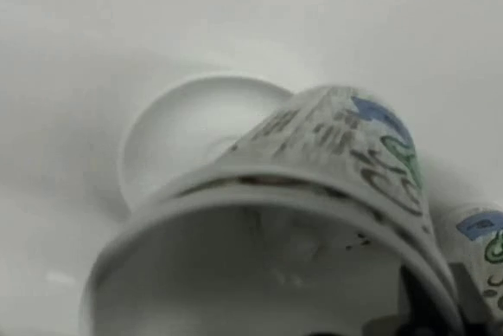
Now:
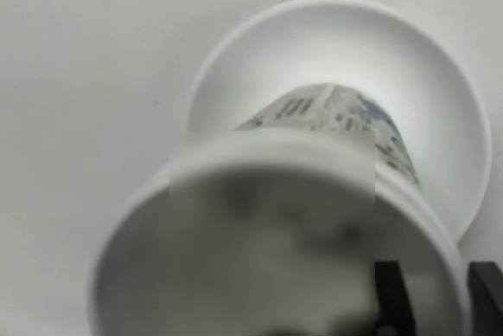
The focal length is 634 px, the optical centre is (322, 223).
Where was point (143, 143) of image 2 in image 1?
[87, 173]
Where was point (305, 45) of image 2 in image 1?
[202, 98]
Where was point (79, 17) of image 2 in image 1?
[19, 89]
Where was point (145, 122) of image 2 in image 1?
[87, 158]
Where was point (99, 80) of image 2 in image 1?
[44, 132]
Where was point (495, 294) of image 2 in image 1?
on the gripper
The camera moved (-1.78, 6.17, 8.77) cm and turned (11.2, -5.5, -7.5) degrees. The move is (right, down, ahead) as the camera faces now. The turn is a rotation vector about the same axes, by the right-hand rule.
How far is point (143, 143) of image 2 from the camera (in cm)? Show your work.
Same point in image 1: (87, 173)
Lens distortion: small
With the camera's turn undone = (87, 173) rotated by (-11.2, 5.5, 7.5) degrees = (154, 271)
Shift in y = 271 - 143 = 128 px
Pixels from centre = 271 - 223 = 48 px
Depth = (focal length * move down - pixels from centre * move ahead) / shift = (634 * 6.17 - 48 * 8.77) / 128 = (3911.78 - 420.96) / 128 = 3490.82 / 128 = 27.3 cm
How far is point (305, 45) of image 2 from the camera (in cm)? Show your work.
Same point in image 1: (202, 98)
Lens distortion: small
With the camera's turn undone = (202, 98) rotated by (-11.2, 5.5, 7.5) degrees = (275, 214)
Shift in y = 214 - 45 = 169 px
Pixels from centre = 214 - 223 = -9 px
Depth = (focal length * move down - pixels from centre * move ahead) / shift = (634 * 6.17 - (-9) * 8.77) / 169 = (3911.78 - (-78.93)) / 169 = 3990.71 / 169 = 23.6 cm
